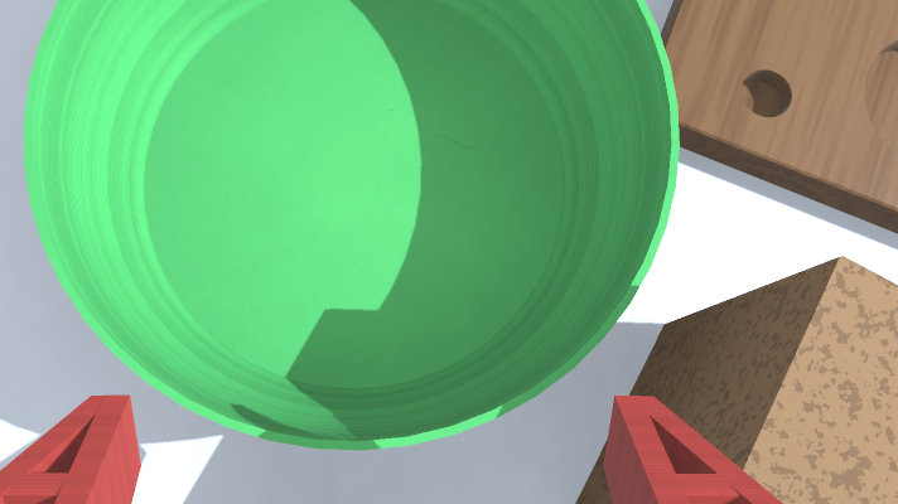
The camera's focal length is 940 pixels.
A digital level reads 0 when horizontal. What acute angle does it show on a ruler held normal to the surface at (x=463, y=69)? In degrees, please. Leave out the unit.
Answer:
90
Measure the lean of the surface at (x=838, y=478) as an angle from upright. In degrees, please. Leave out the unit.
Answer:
90
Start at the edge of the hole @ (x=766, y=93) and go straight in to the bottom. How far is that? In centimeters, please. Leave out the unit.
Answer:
0.6
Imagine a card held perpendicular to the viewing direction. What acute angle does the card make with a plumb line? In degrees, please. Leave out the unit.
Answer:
77
